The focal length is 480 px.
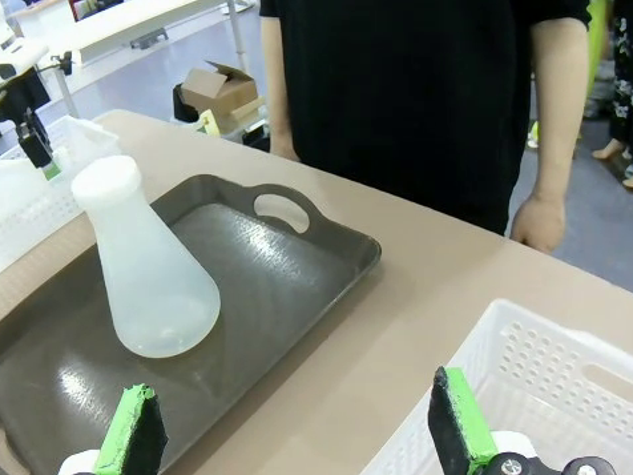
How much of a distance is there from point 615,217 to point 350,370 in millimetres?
1781

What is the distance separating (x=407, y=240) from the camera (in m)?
0.49

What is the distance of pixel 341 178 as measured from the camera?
58.9 centimetres

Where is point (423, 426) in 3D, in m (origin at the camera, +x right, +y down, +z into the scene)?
(0.068, 0.117, 0.281)

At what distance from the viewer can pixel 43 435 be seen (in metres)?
0.36

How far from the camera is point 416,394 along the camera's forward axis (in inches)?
14.09

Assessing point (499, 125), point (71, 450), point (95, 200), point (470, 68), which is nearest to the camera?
point (95, 200)

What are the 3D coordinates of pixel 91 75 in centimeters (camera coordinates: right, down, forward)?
(-214.8, -161.6, 415.4)

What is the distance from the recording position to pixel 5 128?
3.54 m

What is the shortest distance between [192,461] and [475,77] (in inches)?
18.23

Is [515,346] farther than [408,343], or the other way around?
[408,343]

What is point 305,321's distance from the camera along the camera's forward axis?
1.392ft

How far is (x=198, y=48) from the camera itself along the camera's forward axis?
4097 mm

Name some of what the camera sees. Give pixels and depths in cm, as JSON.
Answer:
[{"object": "flask", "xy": [146, 266], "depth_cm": 35.9}, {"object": "tray", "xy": [273, 260], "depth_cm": 49.0}]

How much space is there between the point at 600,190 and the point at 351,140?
1701 mm

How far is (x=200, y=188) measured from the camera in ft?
1.90

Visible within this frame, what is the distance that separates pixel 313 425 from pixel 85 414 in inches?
8.01

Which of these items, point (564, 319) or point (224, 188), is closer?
point (564, 319)
